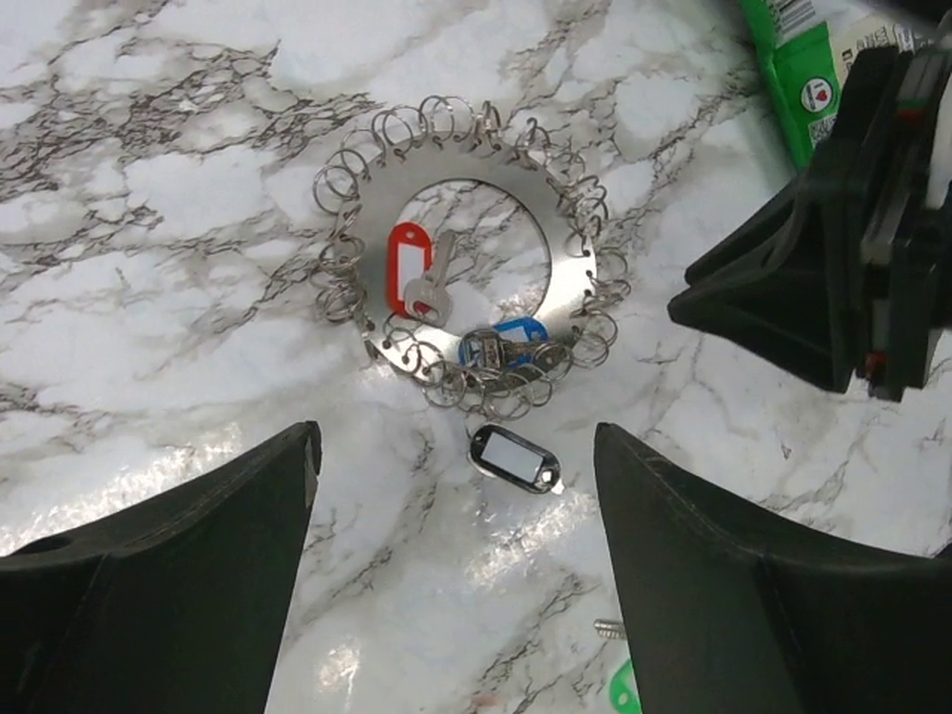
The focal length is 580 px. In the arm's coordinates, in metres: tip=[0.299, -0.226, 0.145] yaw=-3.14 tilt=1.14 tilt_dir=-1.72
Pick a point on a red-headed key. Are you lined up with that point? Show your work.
Red-headed key: at (411, 246)
Spot straight below the gripper: (378, 467)
Error right in the image: about 0.010 m
Error up in the image: about 0.108 m
Image right, in the arm's axes = (cos(yaw), sin(yaw)) = (cos(-3.14), sin(-3.14)) = (-1.000, -0.002)
Image up, in the arm's axes = (-sin(yaw), cos(yaw)) = (0.002, -1.000)
Move = error right * image right + error up * image up = 0.010 * (-1.000, -0.002) + 0.108 * (0.002, -1.000) = (-0.010, -0.108) m
Target = tip + move = (0.299, -0.226) + (-0.010, -0.108) = (0.289, -0.334) m
Distance to move = sqrt((-0.010)^2 + (-0.108)^2) = 0.108 m
Lined up (within 0.02 m)? 0.108 >= 0.02, so no
